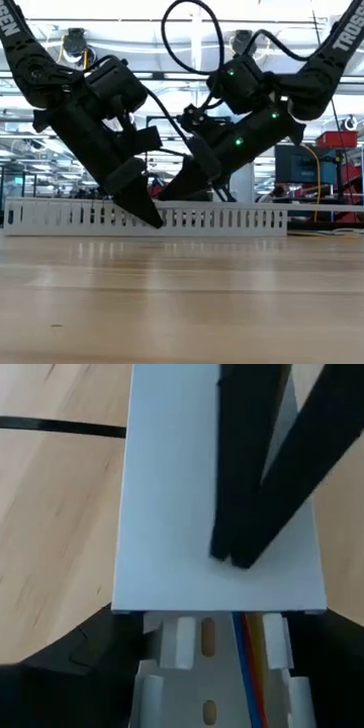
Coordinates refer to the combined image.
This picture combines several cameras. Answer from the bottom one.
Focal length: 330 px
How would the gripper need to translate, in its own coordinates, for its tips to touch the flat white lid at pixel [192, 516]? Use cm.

Left 1 cm; up 3 cm; back 1 cm

